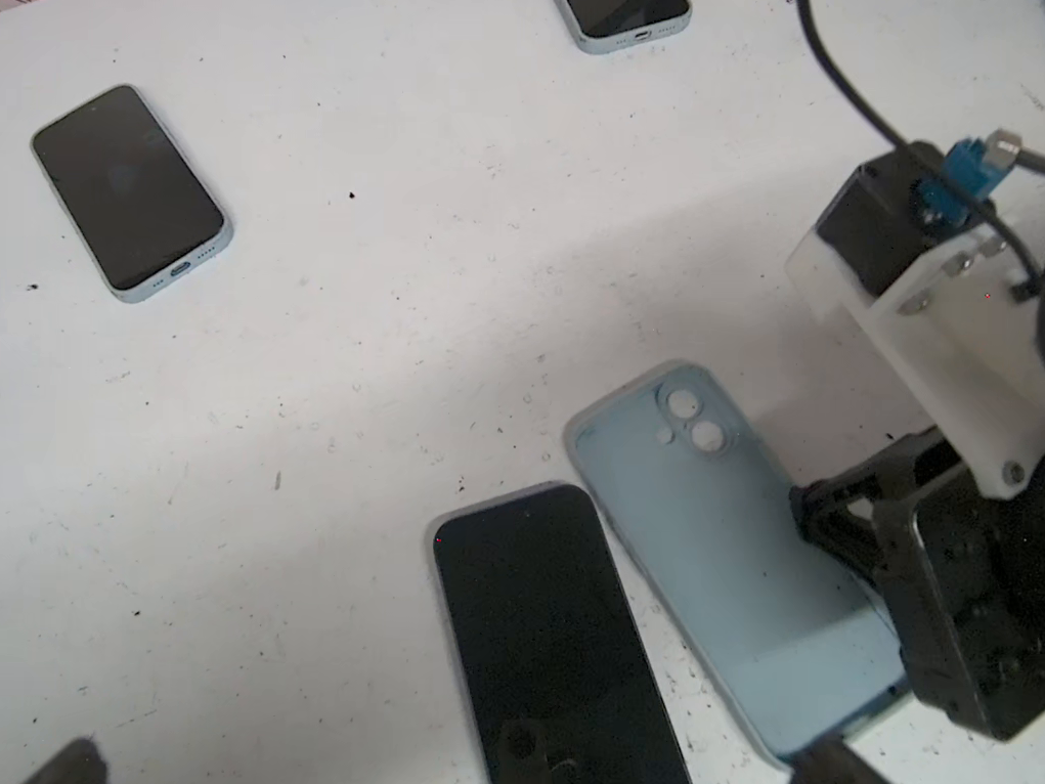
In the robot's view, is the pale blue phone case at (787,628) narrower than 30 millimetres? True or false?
false

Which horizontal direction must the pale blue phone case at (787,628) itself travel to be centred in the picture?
left

